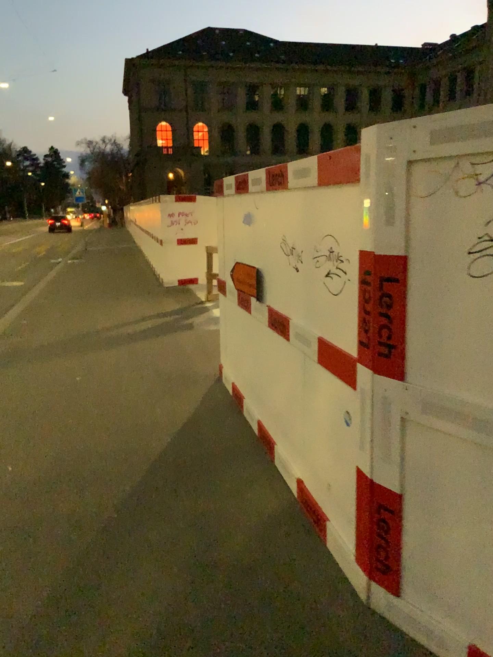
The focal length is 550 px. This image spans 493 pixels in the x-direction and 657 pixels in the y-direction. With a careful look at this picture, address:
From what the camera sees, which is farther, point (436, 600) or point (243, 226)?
point (243, 226)

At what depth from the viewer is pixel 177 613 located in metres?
2.53

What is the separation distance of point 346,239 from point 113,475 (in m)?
2.40

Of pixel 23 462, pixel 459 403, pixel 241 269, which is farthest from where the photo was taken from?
pixel 241 269

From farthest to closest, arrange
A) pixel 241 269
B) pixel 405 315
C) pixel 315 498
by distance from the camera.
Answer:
pixel 241 269 → pixel 315 498 → pixel 405 315

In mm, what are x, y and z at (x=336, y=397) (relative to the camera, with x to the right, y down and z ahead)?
(461, 388, 2787)

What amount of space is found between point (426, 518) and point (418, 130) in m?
1.51

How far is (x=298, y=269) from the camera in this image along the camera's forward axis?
3.25 m

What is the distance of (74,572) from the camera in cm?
284

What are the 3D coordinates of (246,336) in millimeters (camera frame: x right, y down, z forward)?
(9, 125, 4602)

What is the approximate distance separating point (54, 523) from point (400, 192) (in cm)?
270

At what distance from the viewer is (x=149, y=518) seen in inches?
130

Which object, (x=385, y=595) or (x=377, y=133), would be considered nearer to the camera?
(x=377, y=133)

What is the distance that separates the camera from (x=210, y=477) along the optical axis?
12.4 feet

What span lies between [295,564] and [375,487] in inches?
29.7

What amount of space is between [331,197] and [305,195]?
387 millimetres

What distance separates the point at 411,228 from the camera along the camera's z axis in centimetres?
209

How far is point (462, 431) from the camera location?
6.60 ft

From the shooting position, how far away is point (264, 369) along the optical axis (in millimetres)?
4137

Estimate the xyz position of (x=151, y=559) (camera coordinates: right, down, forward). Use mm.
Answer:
(-499, 1266, 2922)

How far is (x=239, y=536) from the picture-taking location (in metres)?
3.11

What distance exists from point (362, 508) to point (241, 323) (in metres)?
2.45

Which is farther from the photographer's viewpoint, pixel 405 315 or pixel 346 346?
pixel 346 346
